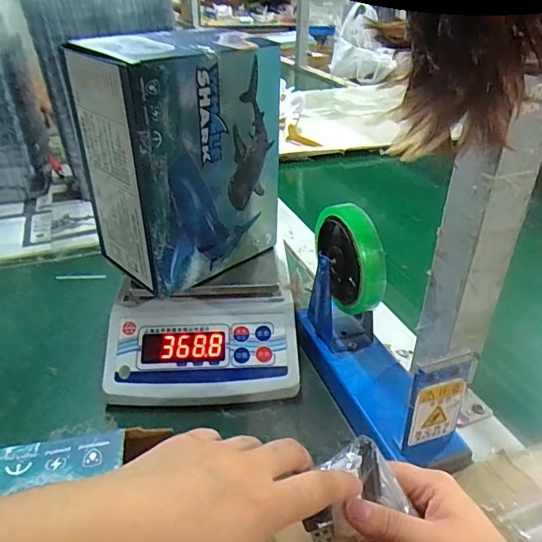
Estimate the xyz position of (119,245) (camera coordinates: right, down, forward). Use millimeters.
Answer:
(-140, -23, 434)

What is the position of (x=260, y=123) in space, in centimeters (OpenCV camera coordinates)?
(-0.9, -13.0, 41.6)

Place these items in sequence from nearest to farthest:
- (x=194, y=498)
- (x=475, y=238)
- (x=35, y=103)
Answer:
(x=194, y=498) < (x=475, y=238) < (x=35, y=103)

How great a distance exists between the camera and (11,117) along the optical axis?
678 millimetres

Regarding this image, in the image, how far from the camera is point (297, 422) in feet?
1.33

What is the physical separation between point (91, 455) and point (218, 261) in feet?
0.77

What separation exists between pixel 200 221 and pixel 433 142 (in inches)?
8.37

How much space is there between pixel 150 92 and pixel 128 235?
13.2cm

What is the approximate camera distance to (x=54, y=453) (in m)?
0.24

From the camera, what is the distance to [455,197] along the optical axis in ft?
1.12

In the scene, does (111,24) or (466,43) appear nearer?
(466,43)

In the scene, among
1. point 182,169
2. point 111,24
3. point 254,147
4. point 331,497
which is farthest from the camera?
point 111,24

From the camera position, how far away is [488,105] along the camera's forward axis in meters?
0.25

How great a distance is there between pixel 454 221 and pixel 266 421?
22.3 cm

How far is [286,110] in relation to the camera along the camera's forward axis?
1051 mm

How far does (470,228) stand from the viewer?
0.34 metres

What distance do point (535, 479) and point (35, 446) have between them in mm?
336

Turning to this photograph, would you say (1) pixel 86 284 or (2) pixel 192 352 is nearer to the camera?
(2) pixel 192 352

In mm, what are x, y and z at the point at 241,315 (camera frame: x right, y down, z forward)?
(-27, 41, 435)

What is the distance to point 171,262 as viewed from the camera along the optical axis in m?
0.41

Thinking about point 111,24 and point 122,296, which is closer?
point 122,296

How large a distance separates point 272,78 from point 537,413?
1.216 ft

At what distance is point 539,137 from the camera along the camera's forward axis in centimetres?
30.5
